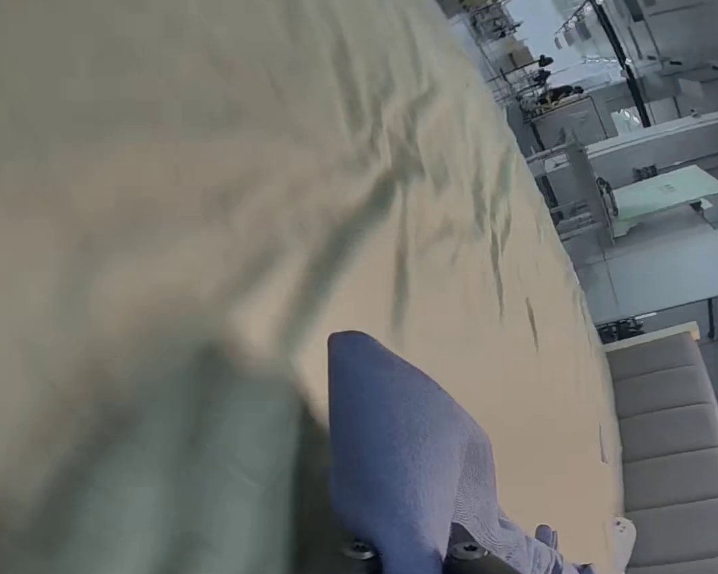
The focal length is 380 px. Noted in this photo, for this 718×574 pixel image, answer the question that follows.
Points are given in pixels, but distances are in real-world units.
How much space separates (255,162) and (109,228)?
0.273 feet

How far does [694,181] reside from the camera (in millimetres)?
3046

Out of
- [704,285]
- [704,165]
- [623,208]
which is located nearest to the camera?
[704,285]

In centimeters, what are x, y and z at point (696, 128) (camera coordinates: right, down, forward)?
(491.0, -277.3, 403.4)

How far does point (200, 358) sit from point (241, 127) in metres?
0.118

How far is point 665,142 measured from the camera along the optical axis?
14.425ft

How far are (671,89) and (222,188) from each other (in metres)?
8.273

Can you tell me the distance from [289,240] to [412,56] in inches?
15.31

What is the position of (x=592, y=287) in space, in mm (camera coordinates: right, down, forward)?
(2089, -68, 3037)

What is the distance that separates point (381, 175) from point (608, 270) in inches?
143.38

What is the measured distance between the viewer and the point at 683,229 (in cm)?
289.3

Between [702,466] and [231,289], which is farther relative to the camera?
[702,466]

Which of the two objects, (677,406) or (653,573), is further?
(677,406)

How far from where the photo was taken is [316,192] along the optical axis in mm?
213

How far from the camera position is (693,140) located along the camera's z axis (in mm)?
4135

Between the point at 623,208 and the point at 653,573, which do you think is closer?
the point at 653,573

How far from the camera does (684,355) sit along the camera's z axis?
93.3 centimetres

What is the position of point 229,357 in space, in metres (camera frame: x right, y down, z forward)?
(-0.049, 0.024, 0.137)

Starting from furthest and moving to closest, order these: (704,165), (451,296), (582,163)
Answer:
1. (704,165)
2. (582,163)
3. (451,296)

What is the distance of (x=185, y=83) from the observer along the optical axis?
0.524 feet

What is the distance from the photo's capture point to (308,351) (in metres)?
0.167

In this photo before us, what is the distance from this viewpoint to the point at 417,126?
0.368 m

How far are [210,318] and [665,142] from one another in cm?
672.5
